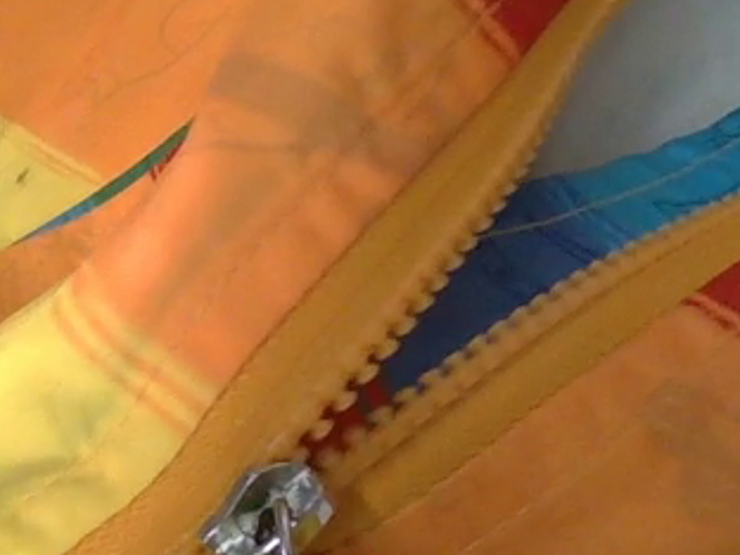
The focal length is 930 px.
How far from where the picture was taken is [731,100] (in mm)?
190

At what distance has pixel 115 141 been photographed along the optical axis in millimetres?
209

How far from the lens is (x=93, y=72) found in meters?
0.21

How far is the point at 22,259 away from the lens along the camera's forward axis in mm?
201

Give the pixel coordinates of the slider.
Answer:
(262,518)

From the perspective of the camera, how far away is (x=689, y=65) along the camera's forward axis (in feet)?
0.62
